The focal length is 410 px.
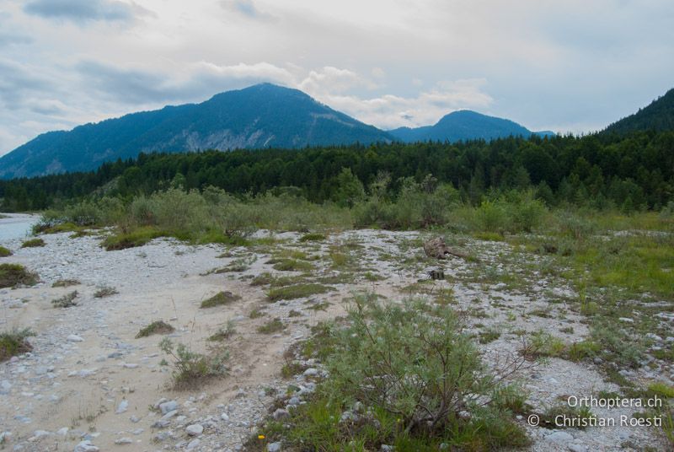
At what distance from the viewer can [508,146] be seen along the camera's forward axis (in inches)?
2918

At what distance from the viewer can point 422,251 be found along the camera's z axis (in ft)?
49.3

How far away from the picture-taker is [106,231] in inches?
898

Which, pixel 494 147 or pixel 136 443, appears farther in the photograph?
pixel 494 147

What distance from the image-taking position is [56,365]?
6.33 metres

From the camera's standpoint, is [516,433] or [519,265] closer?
[516,433]

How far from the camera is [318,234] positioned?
1995 centimetres

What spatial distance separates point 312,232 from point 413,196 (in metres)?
5.99

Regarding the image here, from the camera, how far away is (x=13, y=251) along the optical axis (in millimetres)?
16719

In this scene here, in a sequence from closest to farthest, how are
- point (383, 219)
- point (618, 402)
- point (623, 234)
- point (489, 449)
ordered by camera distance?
point (489, 449) < point (618, 402) < point (623, 234) < point (383, 219)

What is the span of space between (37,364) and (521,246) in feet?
50.9

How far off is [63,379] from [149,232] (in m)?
14.0

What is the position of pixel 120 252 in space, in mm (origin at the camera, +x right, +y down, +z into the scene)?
(-8365, 1027, 15961)

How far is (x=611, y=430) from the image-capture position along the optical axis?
13.6 feet

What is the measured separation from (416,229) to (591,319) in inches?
569

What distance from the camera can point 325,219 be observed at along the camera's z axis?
26.5 m

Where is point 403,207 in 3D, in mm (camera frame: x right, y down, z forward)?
(3736, -1010, 23000)

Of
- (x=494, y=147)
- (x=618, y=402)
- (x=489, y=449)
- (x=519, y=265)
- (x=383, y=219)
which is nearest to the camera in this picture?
(x=489, y=449)

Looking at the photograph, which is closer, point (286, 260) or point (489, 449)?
point (489, 449)

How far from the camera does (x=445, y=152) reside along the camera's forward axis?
78.9m

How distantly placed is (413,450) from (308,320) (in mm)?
4457

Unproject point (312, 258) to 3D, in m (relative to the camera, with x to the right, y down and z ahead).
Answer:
(-0.88, 1.14, 14.54)

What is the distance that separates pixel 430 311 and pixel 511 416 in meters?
1.41
